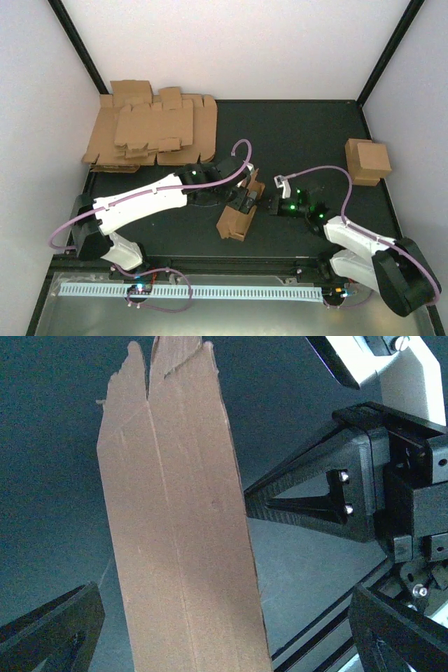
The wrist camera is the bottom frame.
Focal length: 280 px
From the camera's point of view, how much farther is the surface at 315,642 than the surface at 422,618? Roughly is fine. roughly 0.22 m
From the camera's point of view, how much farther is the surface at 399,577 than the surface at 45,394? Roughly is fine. roughly 0.06 m
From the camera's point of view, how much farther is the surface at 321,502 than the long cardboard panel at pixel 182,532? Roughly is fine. roughly 0.05 m
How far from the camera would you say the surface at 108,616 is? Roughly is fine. roughly 0.25 m
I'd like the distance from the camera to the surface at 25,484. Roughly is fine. roughly 0.24 m
